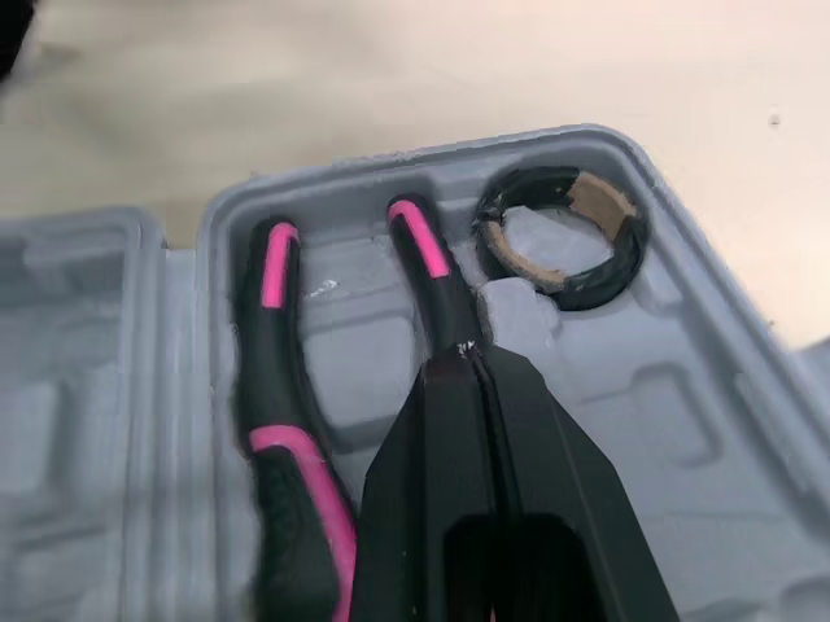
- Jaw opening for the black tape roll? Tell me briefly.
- It measures about 4.5 cm.
